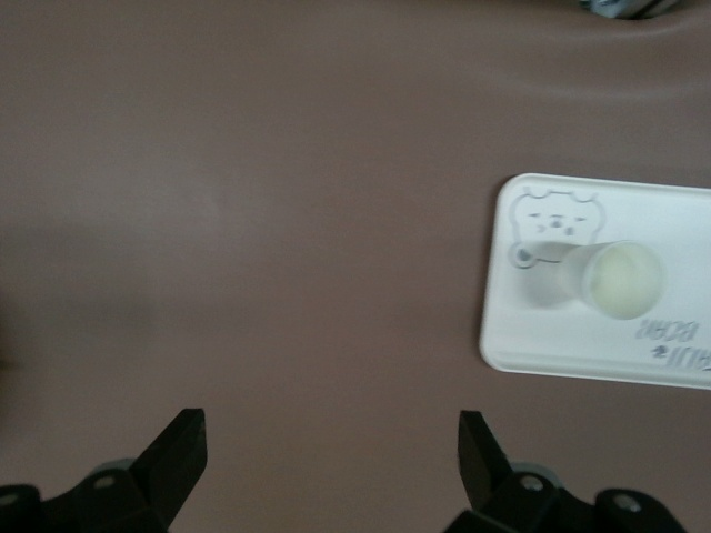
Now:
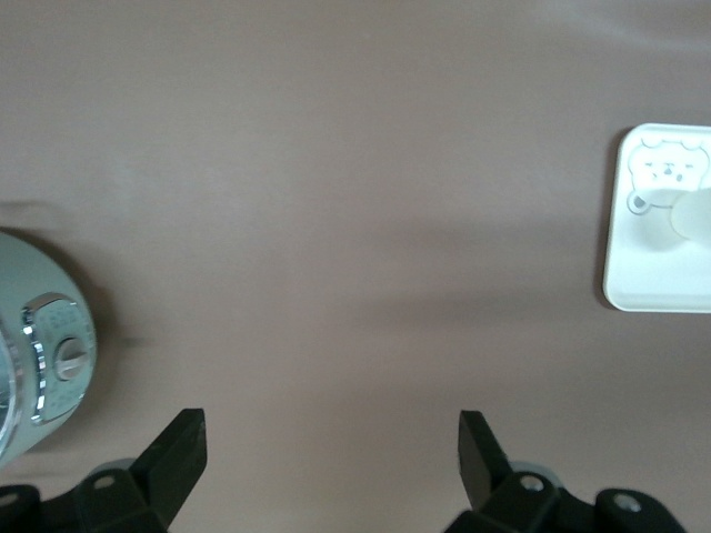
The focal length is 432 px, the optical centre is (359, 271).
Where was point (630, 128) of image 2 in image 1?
[510, 177]
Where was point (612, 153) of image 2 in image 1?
[492, 203]
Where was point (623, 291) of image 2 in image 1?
[502, 350]
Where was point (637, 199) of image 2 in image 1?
[521, 252]
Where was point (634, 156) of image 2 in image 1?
[518, 206]
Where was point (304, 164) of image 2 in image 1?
[170, 201]
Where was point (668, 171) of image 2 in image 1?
[556, 223]
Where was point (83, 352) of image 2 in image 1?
out of view
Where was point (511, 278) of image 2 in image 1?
[381, 327]
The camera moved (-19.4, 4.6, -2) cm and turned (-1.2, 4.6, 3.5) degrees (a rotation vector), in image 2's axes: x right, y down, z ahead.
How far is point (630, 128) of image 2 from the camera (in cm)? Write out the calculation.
Same point in image 1: (510, 177)
Lens distortion: small
With the camera's turn undone = (510, 177) rotated by (1.2, -4.6, -3.5) degrees = (467, 162)
Disparity in x = 467 - 630 = -163 px
Pixels from centre = 467 - 359 = 108 px
Depth = (focal length · move right - pixels from centre · move ahead) / disparity = (432 · (-19.4) - 108 · (-2)) / (-163) = (-8380.8 - (-216)) / (-163) = -8164.8 / (-163) = 50.1 cm
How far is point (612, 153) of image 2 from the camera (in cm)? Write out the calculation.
Same point in image 1: (492, 203)
Lens distortion: small
With the camera's turn undone = (492, 203) rotated by (1.2, -4.6, -3.5) degrees = (451, 188)
Disparity in x = 451 - 612 = -161 px
Pixels from centre = 451 - 359 = 92 px
Depth = (focal length · move right - pixels from centre · move ahead) / disparity = (432 · (-19.4) - 92 · (-2)) / (-161) = (-8380.8 - (-184)) / (-161) = -8196.8 / (-161) = 50.9 cm
